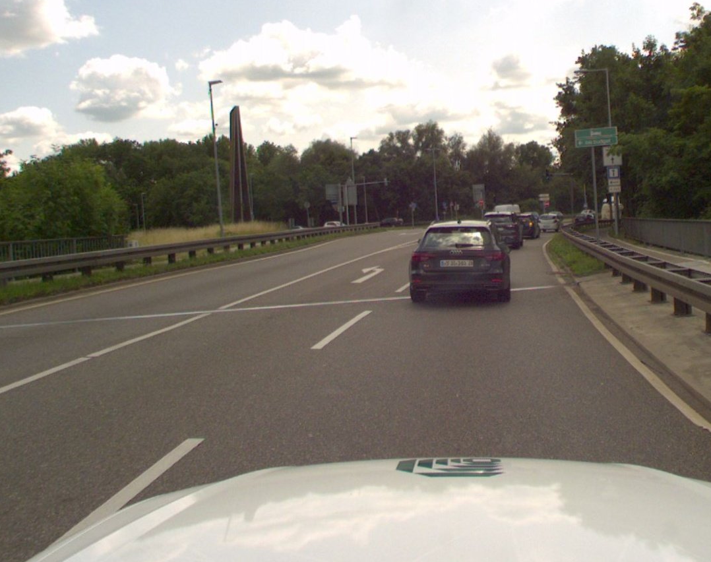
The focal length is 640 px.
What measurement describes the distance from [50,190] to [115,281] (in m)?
5.52

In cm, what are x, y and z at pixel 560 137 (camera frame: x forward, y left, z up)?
(4135, -1411, 958)

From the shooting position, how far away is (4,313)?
1197 cm

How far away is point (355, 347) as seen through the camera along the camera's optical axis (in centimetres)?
756

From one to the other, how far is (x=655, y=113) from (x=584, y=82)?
14488mm

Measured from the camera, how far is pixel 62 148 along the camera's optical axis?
20480mm

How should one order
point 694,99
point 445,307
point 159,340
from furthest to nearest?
point 694,99 → point 445,307 → point 159,340

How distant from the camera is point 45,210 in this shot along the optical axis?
63.9ft

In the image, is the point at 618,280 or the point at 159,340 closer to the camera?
the point at 159,340

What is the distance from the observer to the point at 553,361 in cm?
660

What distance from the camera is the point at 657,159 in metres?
24.3

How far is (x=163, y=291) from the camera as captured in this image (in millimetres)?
14696

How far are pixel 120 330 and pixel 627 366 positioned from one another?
22.6ft

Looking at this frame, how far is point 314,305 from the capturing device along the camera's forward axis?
11.7m

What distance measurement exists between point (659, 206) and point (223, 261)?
1685 cm

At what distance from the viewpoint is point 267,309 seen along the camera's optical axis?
11.4 m

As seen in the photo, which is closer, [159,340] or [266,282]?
[159,340]

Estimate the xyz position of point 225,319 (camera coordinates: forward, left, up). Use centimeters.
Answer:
(1037, 193, -55)

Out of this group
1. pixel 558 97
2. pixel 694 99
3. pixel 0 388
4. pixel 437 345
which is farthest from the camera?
pixel 558 97

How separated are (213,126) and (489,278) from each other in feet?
82.9

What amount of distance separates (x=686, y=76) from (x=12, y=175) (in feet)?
90.4

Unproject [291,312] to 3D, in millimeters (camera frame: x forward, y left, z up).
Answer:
(10794, 966, -473)

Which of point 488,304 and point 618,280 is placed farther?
point 618,280
